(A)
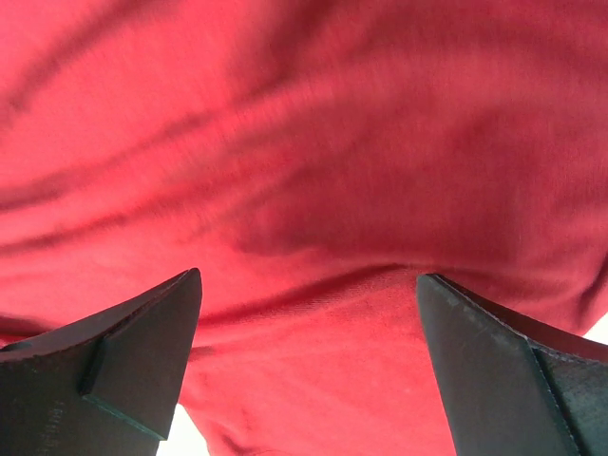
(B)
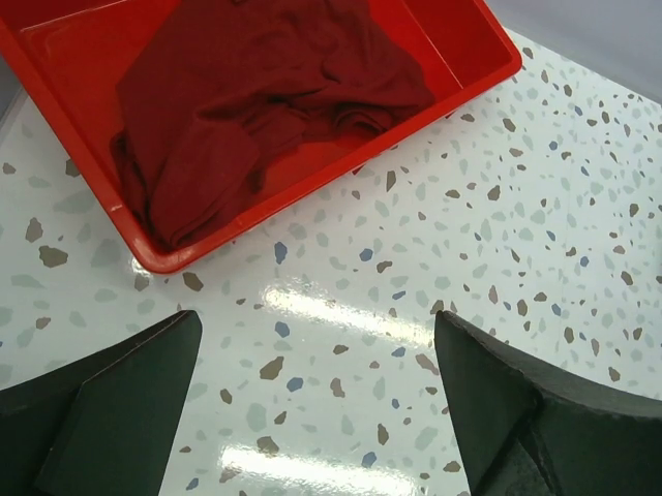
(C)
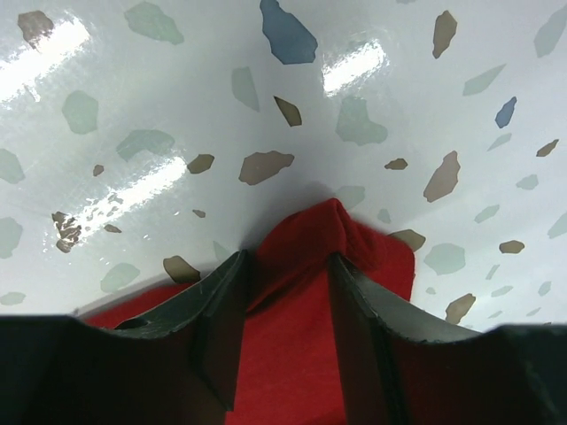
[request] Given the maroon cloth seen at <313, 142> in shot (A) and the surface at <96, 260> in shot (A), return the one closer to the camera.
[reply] The maroon cloth seen at <313, 142> in shot (A).
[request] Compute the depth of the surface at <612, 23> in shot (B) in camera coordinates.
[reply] 552 millimeters.
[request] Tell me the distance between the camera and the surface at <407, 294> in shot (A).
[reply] 155 millimeters.
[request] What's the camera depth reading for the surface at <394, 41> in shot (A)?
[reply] 104 millimeters.
